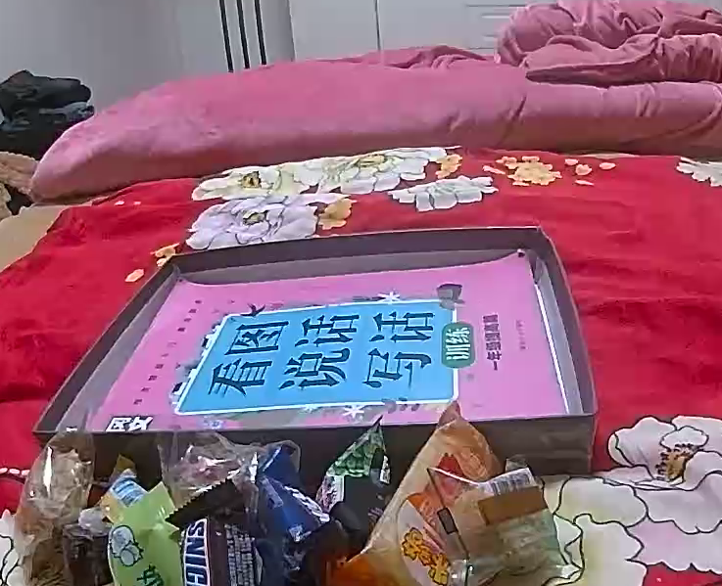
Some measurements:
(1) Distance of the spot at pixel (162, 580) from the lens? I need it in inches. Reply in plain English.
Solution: Roughly 8.7 in.
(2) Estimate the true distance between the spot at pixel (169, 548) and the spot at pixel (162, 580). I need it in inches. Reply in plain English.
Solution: About 0.6 in apart.
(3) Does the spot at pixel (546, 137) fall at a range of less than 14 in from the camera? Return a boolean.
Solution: False
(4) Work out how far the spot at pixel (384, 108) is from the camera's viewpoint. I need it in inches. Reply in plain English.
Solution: The spot at pixel (384, 108) sits about 32.1 in away.
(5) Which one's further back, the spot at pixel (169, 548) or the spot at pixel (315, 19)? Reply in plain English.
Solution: The farther one is the spot at pixel (315, 19).
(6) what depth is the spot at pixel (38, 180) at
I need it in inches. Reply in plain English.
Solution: 37.8 in, roughly.
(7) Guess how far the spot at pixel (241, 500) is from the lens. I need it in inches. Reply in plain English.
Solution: The spot at pixel (241, 500) sits about 8.5 in away.
